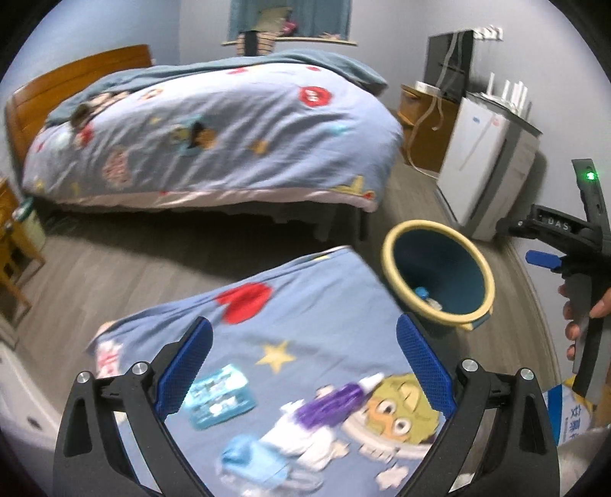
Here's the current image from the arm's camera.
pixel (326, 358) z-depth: 310 millimeters
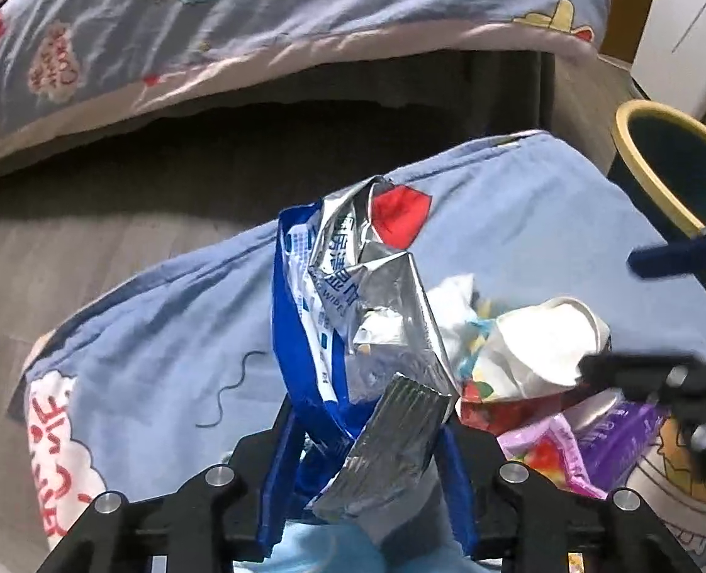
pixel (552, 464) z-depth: 140 millimeters
